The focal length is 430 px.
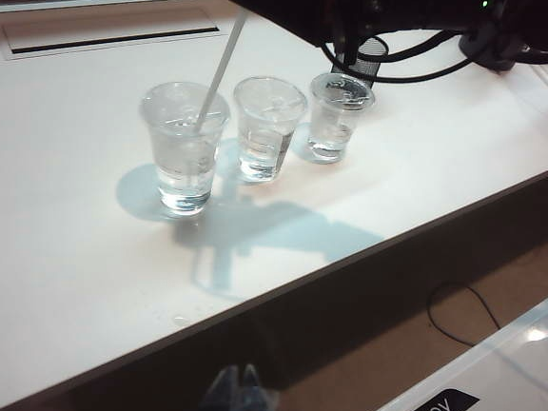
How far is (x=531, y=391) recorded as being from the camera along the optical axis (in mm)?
482

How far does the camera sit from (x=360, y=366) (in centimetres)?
116.6

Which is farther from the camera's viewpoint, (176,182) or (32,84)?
(32,84)

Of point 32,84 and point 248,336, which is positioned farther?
point 248,336

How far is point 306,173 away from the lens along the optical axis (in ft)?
2.17

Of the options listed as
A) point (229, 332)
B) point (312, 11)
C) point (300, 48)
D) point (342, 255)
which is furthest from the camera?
point (229, 332)

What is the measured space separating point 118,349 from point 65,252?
138 mm

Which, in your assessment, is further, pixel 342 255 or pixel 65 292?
pixel 342 255

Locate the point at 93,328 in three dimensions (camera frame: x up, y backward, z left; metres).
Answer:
(-0.128, -0.452, 0.187)

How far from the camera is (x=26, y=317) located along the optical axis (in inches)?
17.63

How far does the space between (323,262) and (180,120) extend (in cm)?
25.0

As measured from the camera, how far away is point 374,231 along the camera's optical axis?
608 mm

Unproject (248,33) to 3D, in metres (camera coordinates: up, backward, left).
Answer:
(0.358, -0.911, 0.052)

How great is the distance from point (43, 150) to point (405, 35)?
32.92 inches

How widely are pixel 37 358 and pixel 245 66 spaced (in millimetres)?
606

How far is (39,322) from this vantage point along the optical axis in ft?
1.46

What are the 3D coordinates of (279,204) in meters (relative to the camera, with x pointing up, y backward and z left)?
(0.002, -0.611, -0.007)

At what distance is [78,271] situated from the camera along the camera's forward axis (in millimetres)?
491

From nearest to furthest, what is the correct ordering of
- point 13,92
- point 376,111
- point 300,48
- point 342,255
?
point 342,255, point 13,92, point 376,111, point 300,48

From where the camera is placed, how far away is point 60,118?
649mm

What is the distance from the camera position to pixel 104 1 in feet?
2.91

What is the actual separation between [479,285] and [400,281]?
28.4 cm

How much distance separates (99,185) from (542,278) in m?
1.52
